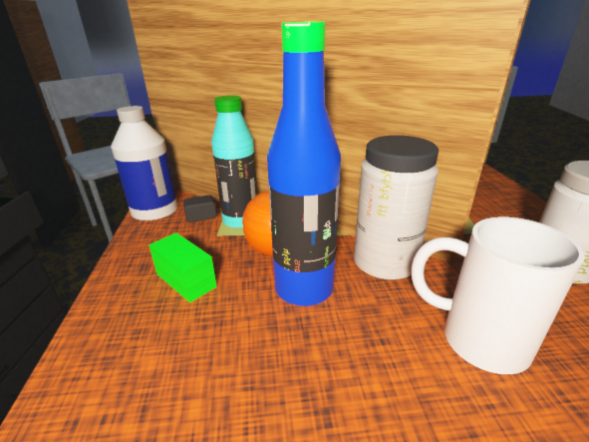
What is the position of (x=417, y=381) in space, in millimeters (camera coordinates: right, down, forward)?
(91, 120, 262)

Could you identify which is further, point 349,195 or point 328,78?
point 349,195

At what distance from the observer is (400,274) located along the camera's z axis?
1.157ft

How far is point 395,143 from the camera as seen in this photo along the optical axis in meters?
0.325

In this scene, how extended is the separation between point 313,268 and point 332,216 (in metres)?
0.051

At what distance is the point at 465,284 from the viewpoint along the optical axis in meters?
0.263

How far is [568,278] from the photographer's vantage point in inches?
8.80

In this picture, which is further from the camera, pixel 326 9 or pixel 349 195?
pixel 349 195

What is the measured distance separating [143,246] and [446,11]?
38.9 centimetres

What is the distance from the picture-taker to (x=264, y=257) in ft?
1.311

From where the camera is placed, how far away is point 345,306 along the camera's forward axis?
1.085ft

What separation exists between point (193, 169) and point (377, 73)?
0.976ft

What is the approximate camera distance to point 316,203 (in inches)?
10.99

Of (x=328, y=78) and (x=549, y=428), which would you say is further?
(x=328, y=78)

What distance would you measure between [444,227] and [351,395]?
0.677 ft

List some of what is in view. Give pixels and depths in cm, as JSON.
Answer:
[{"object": "bottle", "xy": [304, 173], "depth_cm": 26.5}, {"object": "jar", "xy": [394, 204], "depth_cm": 31.4}, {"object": "block", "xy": [183, 266], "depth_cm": 32.5}, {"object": "plug", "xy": [199, 209], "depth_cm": 46.4}]

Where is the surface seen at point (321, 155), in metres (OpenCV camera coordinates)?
(0.020, -0.049, 0.264)

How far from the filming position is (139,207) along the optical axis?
469 mm
